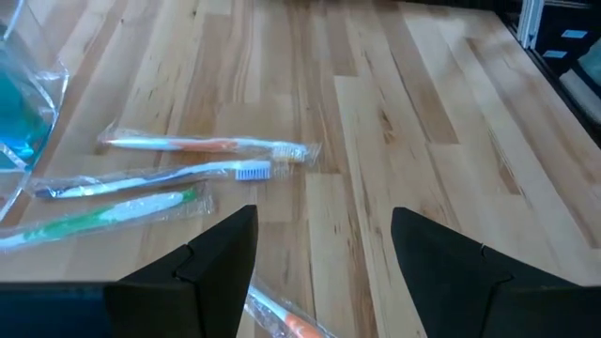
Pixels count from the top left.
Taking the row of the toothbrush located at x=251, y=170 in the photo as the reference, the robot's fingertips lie below it.
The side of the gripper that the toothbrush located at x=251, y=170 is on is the left.
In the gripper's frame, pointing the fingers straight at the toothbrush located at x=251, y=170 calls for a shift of 5.6 cm to the left and 3.6 cm down.
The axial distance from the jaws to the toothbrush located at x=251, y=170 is 15.9 cm.
